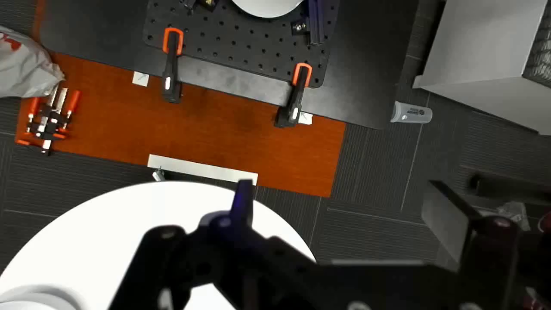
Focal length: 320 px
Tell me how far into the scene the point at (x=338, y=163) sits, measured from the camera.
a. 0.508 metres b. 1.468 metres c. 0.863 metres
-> b
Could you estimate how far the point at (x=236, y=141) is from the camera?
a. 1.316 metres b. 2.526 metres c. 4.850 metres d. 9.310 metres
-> a
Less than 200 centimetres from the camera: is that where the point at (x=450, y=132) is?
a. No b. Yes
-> b
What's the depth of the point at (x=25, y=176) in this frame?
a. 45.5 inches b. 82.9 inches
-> a
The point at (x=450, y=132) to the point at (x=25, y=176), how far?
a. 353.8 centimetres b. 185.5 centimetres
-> b
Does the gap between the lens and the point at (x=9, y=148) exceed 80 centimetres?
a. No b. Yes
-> b
